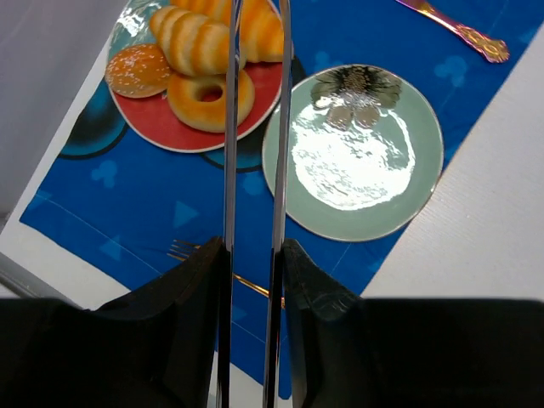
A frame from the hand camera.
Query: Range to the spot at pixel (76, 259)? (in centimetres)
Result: 43 centimetres from the camera.
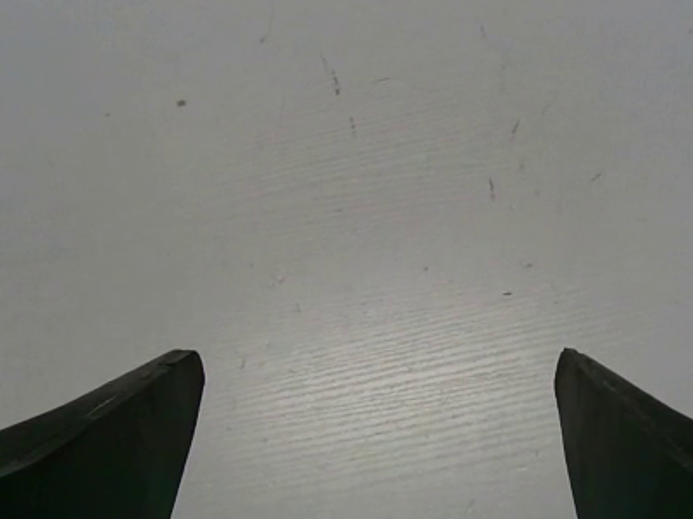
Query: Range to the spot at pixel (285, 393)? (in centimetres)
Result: 40 centimetres from the camera.
